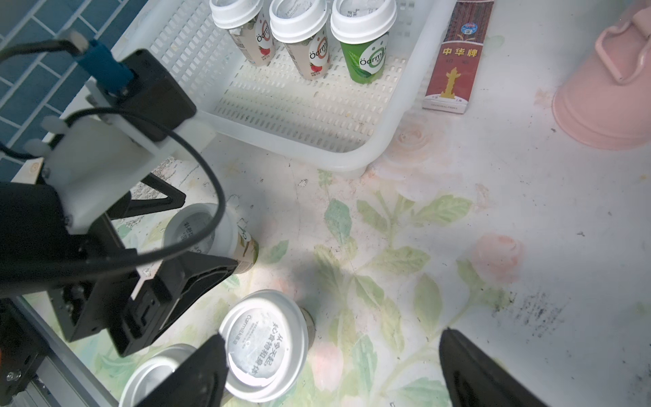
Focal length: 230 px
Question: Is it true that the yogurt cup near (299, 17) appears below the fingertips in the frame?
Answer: nope

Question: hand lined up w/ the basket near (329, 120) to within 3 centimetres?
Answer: nope

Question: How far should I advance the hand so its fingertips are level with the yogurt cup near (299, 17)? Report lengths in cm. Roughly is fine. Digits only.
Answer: 26

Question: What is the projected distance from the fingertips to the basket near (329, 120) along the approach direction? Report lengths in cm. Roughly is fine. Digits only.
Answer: 26

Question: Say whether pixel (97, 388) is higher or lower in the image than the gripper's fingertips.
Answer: lower

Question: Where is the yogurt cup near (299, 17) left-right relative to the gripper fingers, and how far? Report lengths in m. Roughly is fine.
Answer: left: 0.04

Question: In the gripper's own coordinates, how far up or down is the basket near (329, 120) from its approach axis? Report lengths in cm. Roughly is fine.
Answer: up: 5

